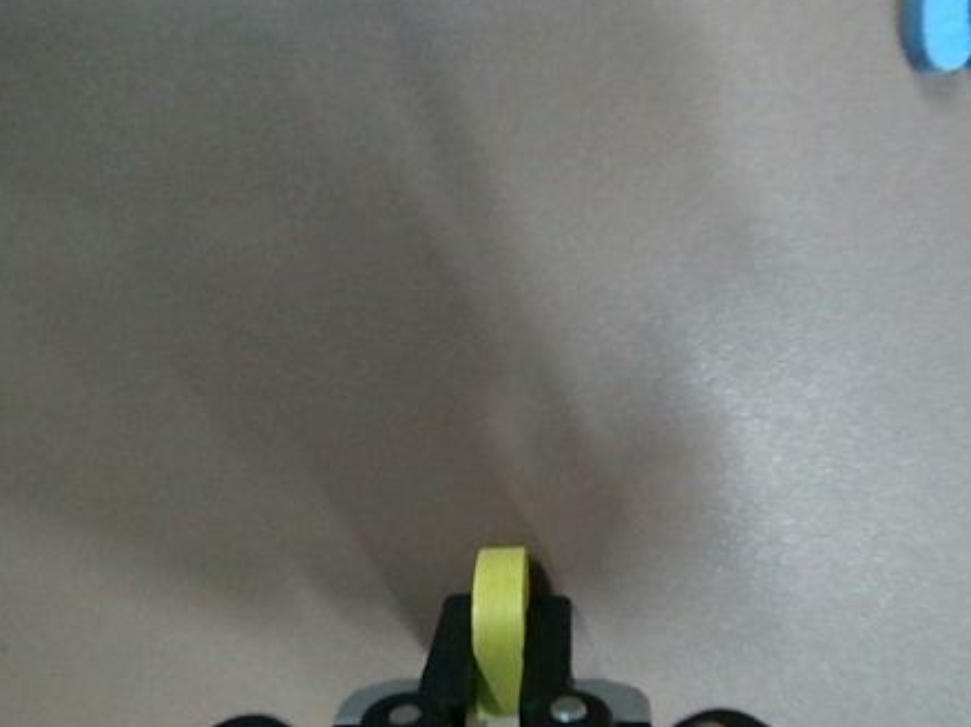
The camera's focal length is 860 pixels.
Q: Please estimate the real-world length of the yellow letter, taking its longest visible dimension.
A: ~29 mm
